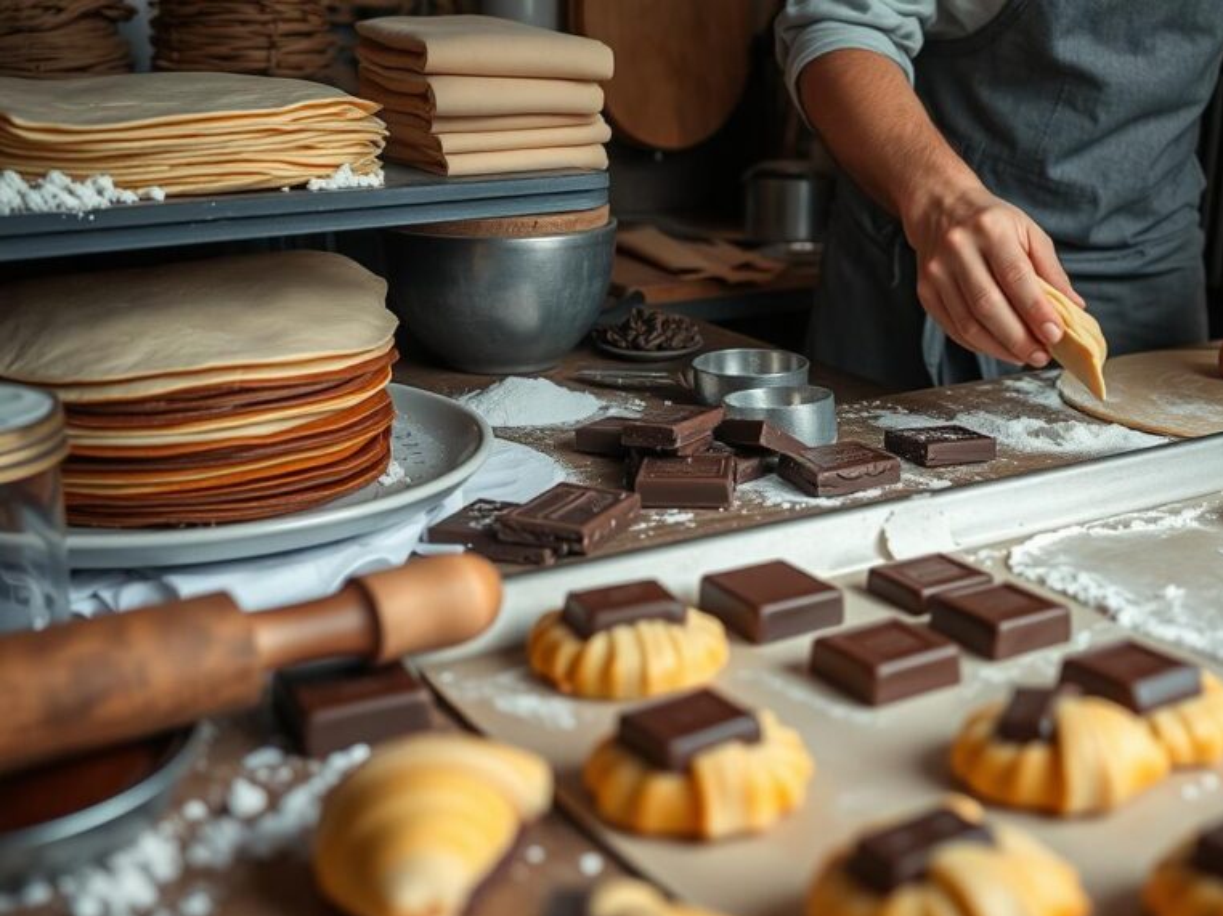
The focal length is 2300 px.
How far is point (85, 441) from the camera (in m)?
0.989
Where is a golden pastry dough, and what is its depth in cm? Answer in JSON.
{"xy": [705, 788], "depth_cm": 79.5}
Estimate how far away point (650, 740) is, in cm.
80.7
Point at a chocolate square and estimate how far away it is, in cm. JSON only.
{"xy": [885, 661], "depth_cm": 89.0}
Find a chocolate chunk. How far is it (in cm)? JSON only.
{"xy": [350, 708], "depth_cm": 84.1}
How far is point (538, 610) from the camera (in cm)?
94.3
